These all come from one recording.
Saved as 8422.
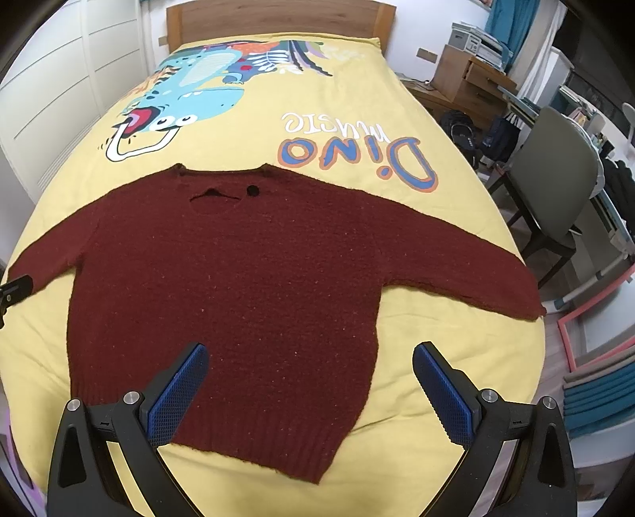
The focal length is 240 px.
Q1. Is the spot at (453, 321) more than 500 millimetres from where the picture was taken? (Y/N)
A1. N

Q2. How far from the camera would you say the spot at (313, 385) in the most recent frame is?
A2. 261 millimetres

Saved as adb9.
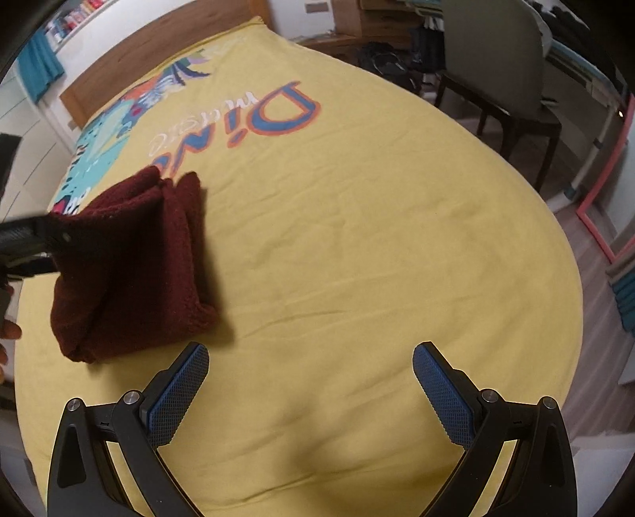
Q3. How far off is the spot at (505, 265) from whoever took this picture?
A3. 181 millimetres

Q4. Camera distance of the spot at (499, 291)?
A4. 173 millimetres

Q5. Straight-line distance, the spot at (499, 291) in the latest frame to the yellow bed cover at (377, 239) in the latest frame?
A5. 127 millimetres

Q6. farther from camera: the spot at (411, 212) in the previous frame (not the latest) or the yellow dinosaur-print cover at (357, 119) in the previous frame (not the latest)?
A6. the yellow dinosaur-print cover at (357, 119) in the previous frame (not the latest)

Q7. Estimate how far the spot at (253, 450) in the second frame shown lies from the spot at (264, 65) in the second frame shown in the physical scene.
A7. 916 millimetres

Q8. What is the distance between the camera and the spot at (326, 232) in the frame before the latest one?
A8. 357 millimetres

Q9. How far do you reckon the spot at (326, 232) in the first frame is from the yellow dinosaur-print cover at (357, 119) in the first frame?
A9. 447 millimetres

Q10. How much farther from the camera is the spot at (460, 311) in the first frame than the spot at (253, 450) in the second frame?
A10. 168 millimetres

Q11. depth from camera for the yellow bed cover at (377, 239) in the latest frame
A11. 216 millimetres

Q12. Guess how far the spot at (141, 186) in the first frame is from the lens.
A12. 368 millimetres

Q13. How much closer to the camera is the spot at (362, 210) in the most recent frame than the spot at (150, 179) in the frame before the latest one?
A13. 144 millimetres

